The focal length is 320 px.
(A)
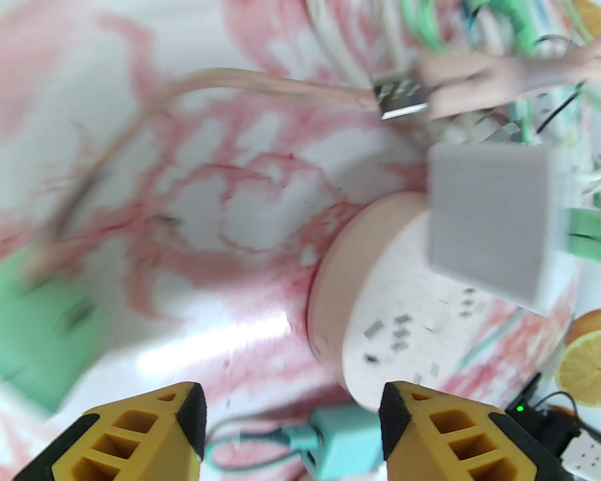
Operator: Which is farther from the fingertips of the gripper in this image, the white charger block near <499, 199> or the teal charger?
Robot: The white charger block.
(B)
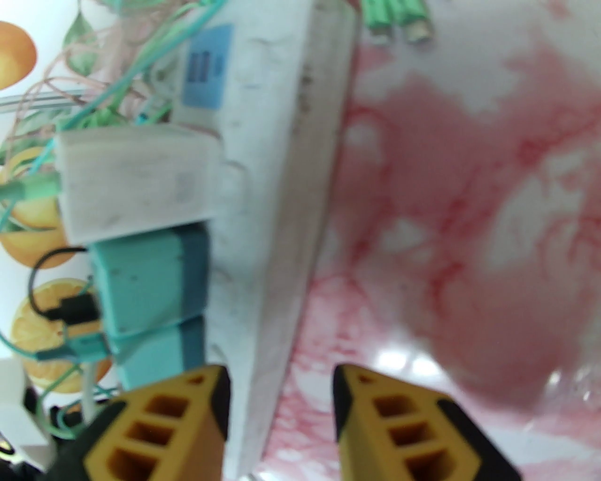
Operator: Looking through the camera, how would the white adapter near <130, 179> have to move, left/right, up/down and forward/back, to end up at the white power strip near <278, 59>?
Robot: 4.4 centimetres right; 3.5 centimetres up; 0.3 centimetres back.
